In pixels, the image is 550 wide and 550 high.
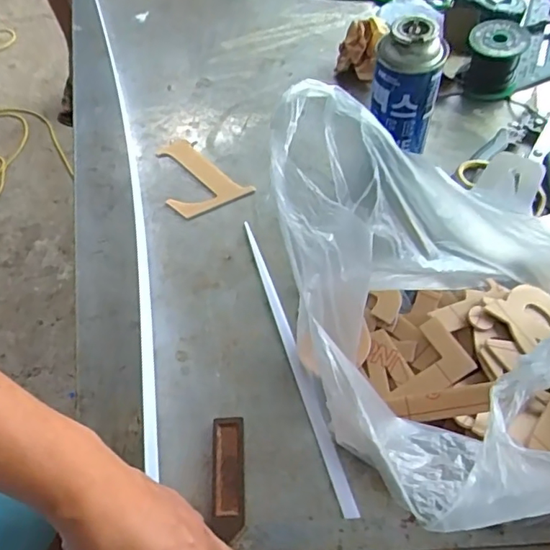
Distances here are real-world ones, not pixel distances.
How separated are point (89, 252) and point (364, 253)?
369mm

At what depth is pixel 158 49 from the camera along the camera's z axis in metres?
0.80

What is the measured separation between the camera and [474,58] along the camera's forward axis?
26.98 inches

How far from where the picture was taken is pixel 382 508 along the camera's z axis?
42.7 centimetres

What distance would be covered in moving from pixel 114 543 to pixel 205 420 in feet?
0.55

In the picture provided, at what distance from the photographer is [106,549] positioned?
0.31 meters

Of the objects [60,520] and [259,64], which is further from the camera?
[259,64]

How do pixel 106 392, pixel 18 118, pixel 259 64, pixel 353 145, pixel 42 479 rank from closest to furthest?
pixel 42 479 < pixel 353 145 < pixel 106 392 < pixel 259 64 < pixel 18 118

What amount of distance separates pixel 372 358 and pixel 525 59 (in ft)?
1.72

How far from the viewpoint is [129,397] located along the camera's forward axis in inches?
19.56

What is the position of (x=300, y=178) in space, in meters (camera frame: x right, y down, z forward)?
(0.013, -0.050, 0.275)

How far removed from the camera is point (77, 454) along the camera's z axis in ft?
1.04

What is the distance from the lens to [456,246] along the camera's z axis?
1.428ft

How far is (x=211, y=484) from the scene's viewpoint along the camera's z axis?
443 millimetres

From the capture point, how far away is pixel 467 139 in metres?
0.66

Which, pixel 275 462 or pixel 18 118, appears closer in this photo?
pixel 275 462

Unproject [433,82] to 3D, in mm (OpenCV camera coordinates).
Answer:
(150, -183, 503)

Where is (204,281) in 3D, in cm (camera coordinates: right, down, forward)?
(-7.6, 0.7, 56.3)

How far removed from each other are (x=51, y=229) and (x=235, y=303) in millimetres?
1220

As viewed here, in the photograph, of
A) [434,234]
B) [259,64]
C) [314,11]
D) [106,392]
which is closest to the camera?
[434,234]

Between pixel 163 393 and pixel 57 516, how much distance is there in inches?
7.62

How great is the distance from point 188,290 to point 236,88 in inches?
12.87

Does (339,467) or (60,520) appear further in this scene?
(339,467)
